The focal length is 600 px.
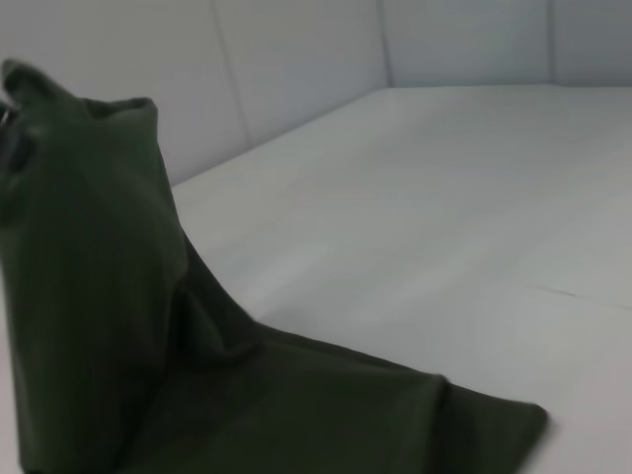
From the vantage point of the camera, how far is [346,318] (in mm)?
523

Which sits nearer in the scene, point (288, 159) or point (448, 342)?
point (448, 342)

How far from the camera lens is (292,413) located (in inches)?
16.70

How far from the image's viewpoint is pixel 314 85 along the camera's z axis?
119.5 cm

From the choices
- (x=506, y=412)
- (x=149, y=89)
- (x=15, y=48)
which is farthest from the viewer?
(x=149, y=89)

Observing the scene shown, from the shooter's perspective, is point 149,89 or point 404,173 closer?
point 404,173

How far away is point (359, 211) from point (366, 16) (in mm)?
651

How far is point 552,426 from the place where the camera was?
0.363 meters

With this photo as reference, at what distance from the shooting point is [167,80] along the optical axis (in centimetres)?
99.7

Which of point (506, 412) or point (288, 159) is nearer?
point (506, 412)

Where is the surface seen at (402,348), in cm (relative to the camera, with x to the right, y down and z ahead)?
(6.3, 8.5, 46.6)

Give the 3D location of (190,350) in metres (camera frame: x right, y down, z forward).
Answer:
(-0.106, 0.090, 0.485)

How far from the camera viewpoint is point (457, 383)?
0.415 meters

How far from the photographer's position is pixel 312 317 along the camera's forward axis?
0.537 m

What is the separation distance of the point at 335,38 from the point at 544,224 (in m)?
0.738

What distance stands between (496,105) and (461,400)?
72.8 cm

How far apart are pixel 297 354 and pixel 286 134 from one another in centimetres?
73.6

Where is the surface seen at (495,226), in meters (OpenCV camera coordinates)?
(0.179, -0.013, 0.618)

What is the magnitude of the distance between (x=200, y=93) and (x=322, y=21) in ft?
0.979

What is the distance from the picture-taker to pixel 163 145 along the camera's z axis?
1.017 m

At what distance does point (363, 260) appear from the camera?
2.021 feet

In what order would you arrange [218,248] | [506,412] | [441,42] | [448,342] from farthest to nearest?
[441,42], [218,248], [448,342], [506,412]

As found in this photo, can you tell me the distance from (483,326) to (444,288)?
0.069 metres
